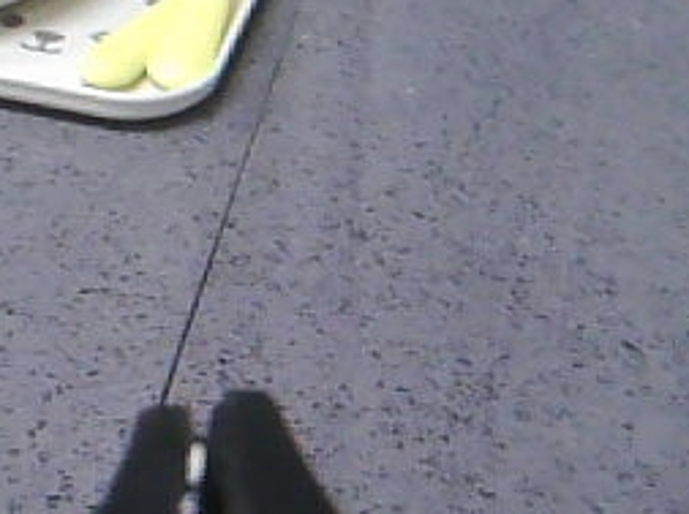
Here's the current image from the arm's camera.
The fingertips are 0.154 meters off the counter.
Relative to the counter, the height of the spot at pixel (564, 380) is 0.000 meters.
